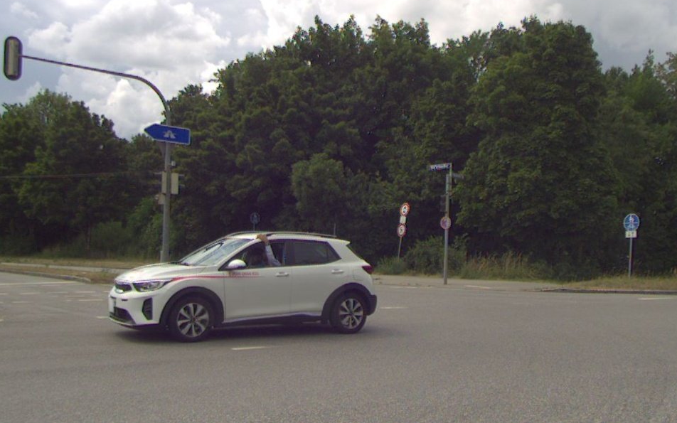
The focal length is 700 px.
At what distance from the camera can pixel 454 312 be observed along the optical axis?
43.5ft

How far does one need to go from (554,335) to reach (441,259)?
15332 mm

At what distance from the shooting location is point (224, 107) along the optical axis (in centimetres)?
4356

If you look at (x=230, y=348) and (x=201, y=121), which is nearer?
(x=230, y=348)

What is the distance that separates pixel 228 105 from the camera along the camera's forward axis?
43515 millimetres

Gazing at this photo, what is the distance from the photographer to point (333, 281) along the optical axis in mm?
10547

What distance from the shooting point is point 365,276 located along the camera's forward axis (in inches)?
429

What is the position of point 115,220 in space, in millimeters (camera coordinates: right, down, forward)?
(-21337, 823, 65667)

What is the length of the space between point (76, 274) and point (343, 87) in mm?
26179

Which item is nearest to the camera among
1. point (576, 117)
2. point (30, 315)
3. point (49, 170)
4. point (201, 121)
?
point (30, 315)

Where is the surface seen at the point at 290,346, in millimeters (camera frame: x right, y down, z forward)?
(-603, 1618, 8673)

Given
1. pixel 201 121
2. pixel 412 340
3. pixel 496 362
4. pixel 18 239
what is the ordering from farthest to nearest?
pixel 18 239, pixel 201 121, pixel 412 340, pixel 496 362

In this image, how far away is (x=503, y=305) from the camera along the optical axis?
14943mm

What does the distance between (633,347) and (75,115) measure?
55.1 metres

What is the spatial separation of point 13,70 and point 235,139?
2361cm

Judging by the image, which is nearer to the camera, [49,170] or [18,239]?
[49,170]

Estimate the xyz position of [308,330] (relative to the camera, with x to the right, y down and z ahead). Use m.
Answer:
(-0.45, 1.67, 10.11)

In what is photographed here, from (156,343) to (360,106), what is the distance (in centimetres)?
3617

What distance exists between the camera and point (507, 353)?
8.71m

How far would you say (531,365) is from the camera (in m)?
7.87

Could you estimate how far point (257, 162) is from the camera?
38234 mm

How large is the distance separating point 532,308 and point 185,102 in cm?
4631

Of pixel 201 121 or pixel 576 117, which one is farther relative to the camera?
pixel 201 121
